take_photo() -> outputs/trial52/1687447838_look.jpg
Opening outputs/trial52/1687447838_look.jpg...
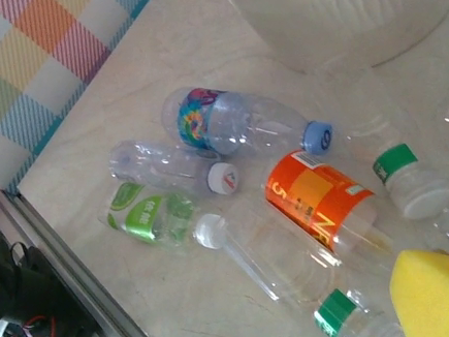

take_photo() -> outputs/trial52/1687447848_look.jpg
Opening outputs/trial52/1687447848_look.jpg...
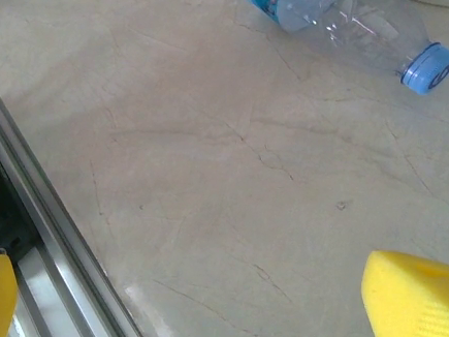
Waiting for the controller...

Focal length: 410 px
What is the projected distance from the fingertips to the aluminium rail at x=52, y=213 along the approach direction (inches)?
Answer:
I'd say 8.7 inches.
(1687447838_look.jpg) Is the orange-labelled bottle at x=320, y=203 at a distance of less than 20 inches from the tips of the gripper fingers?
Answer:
Yes
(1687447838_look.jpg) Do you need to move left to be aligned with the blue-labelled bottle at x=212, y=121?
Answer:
No
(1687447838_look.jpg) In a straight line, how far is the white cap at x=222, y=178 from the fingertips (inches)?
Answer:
That's about 12.9 inches.
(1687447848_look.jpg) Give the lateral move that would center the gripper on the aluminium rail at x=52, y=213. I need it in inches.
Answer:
It comes to 4.6 inches to the left.
